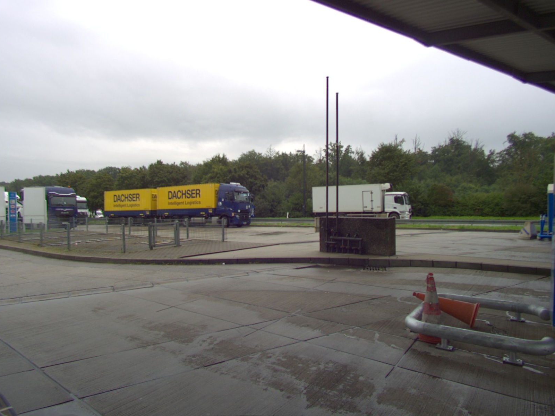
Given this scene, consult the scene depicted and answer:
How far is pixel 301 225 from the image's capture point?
102ft

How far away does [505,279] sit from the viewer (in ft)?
25.3

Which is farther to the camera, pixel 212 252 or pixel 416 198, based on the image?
pixel 416 198

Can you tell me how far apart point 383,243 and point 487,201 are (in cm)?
3639

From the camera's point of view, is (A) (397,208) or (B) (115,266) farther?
(A) (397,208)

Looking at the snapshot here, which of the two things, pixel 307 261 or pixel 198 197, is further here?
pixel 198 197

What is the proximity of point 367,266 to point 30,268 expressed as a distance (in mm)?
9220

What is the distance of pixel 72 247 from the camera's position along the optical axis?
12.7 metres

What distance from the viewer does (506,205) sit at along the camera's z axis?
38.2 meters

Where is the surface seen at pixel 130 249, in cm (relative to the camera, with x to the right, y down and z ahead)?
(-498, 138, 1134)

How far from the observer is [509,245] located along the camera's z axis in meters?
14.3

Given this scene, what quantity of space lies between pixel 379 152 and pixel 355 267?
3976 cm

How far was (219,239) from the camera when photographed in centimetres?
1448

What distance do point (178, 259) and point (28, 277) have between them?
3.55 m

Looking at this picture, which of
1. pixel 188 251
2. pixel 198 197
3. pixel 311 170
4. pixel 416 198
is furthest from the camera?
pixel 311 170

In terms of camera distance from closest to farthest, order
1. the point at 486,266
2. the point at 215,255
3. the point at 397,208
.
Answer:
the point at 486,266, the point at 215,255, the point at 397,208

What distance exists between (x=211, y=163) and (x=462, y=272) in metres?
48.8

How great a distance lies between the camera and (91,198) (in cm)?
6518

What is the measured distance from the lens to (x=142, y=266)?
9.37 metres

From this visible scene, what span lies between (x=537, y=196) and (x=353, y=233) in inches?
1404

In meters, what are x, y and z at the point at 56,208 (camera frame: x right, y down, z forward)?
(-18.62, 0.03, 27.78)

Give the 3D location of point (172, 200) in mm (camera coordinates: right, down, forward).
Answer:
(-10470, -735, 33911)

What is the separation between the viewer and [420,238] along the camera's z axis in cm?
1794
